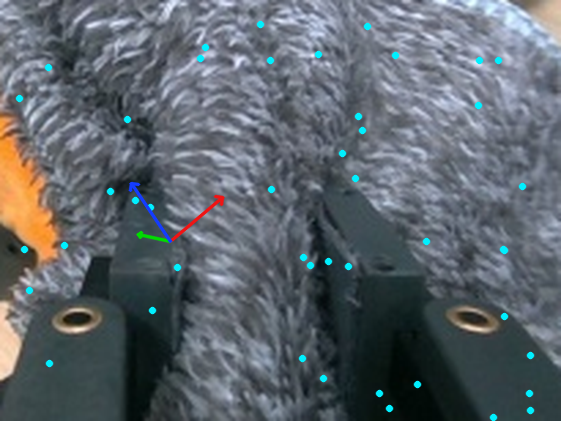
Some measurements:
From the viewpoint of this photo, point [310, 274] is 0.09 m away.
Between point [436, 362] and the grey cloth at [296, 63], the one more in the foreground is point [436, 362].
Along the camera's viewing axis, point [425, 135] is 0.11 m out.
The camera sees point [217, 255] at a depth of 0.08 m.
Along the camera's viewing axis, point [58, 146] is 0.09 m out.
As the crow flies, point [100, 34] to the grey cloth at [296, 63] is 0.03 m.
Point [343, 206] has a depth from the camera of 0.09 m.
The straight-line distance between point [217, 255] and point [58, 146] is 0.03 m.
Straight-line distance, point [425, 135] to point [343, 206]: 0.03 m.
